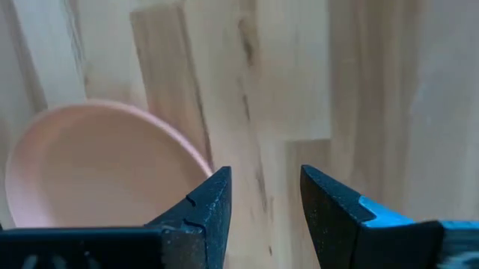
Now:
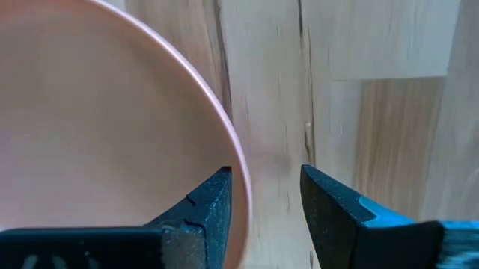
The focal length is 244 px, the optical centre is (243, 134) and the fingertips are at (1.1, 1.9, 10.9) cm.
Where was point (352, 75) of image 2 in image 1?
[280, 139]
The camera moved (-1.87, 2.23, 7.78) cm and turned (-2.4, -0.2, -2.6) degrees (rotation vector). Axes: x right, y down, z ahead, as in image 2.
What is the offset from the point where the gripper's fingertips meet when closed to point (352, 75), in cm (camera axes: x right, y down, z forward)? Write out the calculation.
Match in image 1: (280, 139)
Lens distortion: small
Corrected for the turn = (280, 139) rotated by (2.4, 0.2, 2.6) degrees = (281, 130)
Shift in x = 281 - 352 = -71 px
Pixels from centre = 281 - 243 = 38 px
Depth = (focal length · move right - pixels from centre · move ahead) / shift = (244 · (-1.87) - 38 · 7.78) / (-71) = (-456.28 - 295.64) / (-71) = -751.92 / (-71) = 10.6 cm
Right of the camera = (x - centre x) · depth / focal length = (352 - 243) · 10.6 / 244 = 4.7 cm
Down from the camera = (y - centre y) · depth / focal length = (75 - 134) · 10.6 / 244 = -2.6 cm
From the fingertips = (right, down, depth) - fingertips = (4.7, -2.6, 10.6) - (1.1, 1.9, 10.9) = (3.6, -4.5, -0.3) cm
If I closed now, would that point be between the fingertips? no
